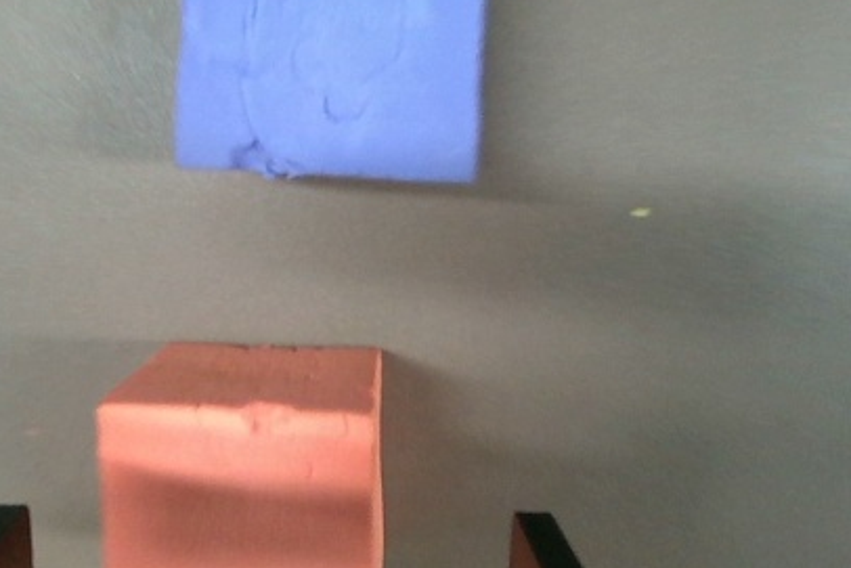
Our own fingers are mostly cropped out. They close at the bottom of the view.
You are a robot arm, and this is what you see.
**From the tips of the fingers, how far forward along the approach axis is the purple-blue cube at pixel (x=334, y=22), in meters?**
0.007m

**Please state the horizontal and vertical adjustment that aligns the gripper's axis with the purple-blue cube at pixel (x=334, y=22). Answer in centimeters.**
right by 1.3cm, then up by 10.7cm

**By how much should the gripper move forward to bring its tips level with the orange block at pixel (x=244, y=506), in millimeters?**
11mm

